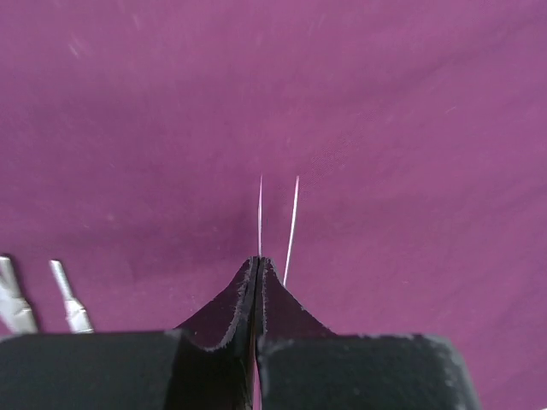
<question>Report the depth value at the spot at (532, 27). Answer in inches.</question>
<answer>About 6.9 in.</answer>
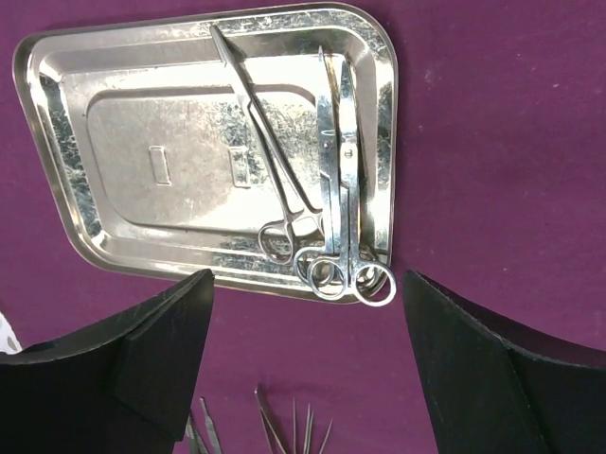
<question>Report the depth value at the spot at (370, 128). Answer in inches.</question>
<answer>About 7.4 in.</answer>
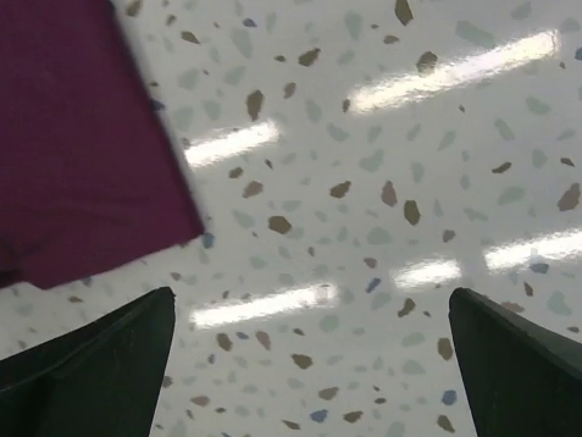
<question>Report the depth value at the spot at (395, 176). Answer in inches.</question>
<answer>About 14.9 in.</answer>
